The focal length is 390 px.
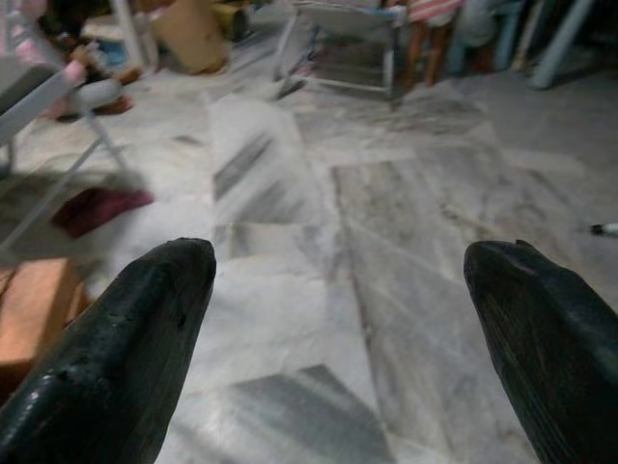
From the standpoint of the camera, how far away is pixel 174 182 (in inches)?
46.06

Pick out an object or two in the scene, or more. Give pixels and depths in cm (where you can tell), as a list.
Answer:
- grey-veined marble floor [318, 242]: 104.7 cm
- low metal-framed rack [343, 48]
- folding chair [37, 105]: 80.9 cm
- dark red cloth [98, 209]
- brown paper bag [188, 34]

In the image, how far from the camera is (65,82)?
0.869 metres

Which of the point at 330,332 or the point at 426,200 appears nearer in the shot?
the point at 330,332

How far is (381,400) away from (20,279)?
0.735m

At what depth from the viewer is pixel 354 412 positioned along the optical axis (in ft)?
2.549

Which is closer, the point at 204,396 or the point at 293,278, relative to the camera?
the point at 204,396

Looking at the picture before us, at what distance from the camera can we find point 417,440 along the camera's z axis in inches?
29.62

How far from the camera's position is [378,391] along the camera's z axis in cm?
80.5

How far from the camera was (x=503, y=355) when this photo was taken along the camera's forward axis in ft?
0.266

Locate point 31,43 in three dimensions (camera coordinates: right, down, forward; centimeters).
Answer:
(-66.3, -43.6, 91.8)

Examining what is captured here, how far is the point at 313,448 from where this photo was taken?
0.733 m

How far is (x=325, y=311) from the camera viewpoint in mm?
913

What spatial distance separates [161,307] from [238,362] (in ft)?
2.682

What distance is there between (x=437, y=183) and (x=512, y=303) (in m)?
1.216

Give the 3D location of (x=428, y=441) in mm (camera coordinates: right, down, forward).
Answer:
(229, 414, 752)

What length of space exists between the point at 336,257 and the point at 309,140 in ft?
1.640

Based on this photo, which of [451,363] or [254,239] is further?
[254,239]
